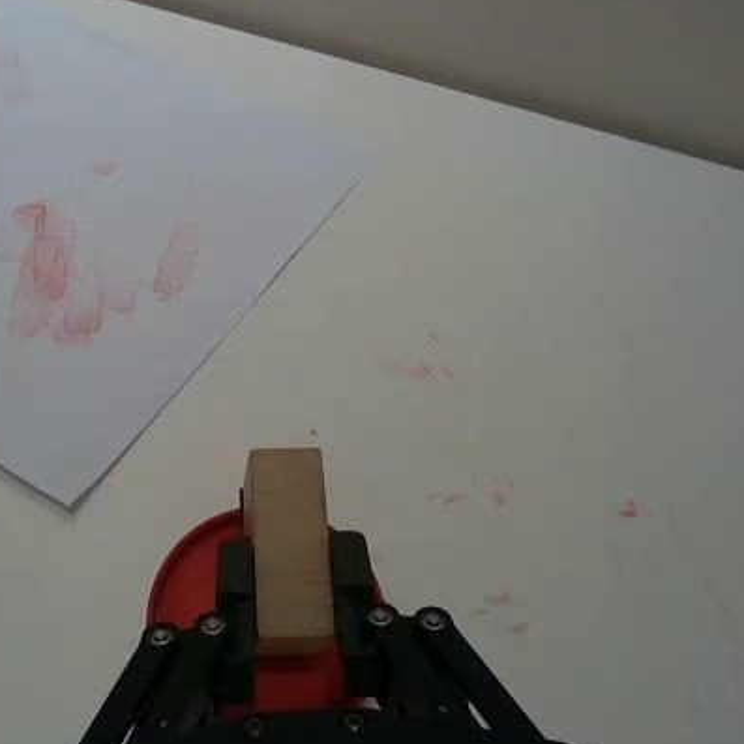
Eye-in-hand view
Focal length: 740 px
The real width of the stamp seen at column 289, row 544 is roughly 1.7 cm.
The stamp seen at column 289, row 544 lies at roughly 16.5 cm from the camera.
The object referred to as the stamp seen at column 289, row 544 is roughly 4.6 cm long.
